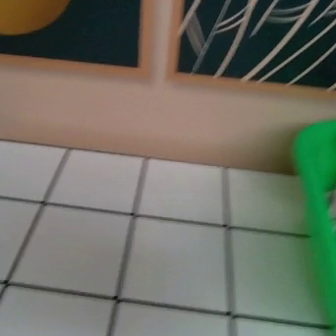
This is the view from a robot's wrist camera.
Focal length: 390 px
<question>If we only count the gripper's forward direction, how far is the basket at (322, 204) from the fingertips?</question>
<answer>About 189 millimetres.</answer>
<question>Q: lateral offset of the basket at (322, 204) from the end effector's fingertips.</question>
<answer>Right 131 millimetres.</answer>
